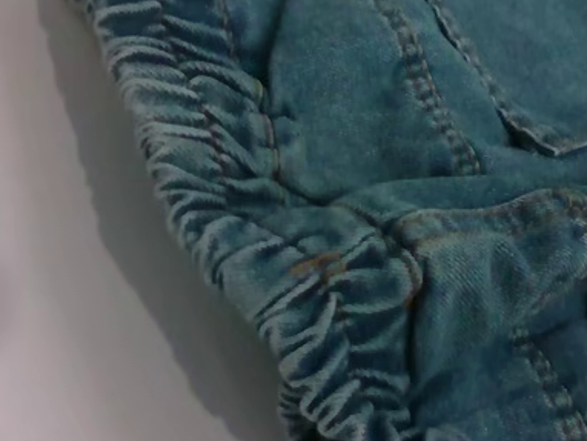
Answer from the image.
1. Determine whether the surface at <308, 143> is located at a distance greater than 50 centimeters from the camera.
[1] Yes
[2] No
[2]
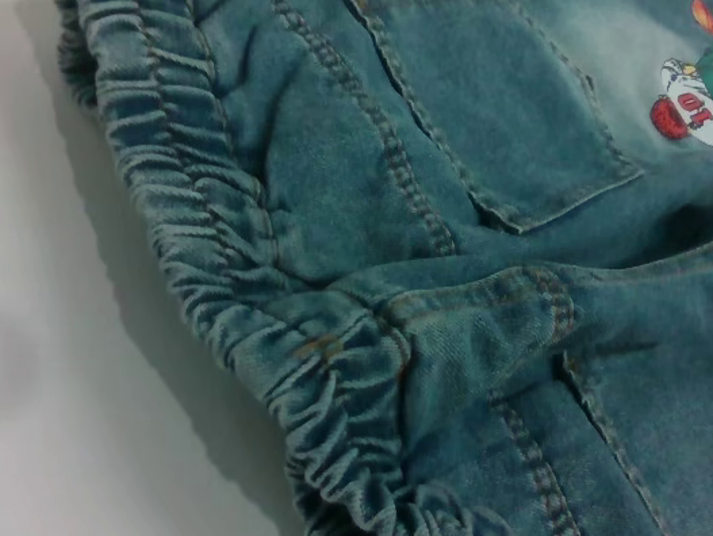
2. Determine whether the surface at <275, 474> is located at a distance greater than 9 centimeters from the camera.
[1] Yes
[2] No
[1]
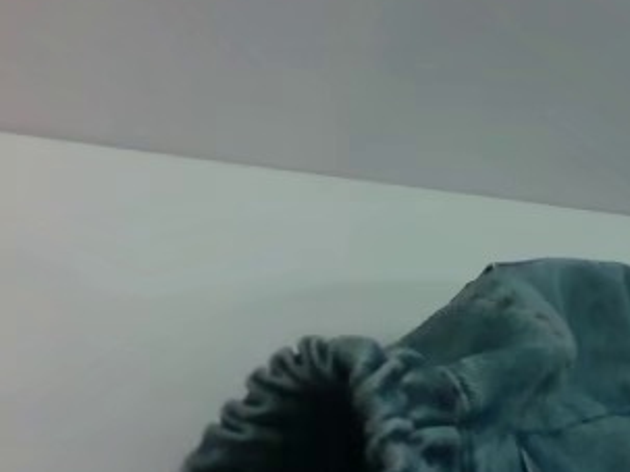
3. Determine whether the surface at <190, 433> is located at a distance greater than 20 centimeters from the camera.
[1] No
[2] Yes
[2]
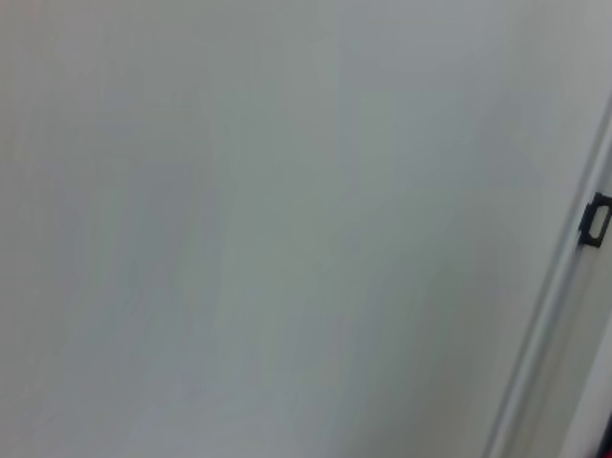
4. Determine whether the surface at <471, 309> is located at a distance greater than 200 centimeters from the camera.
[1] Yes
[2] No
[2]
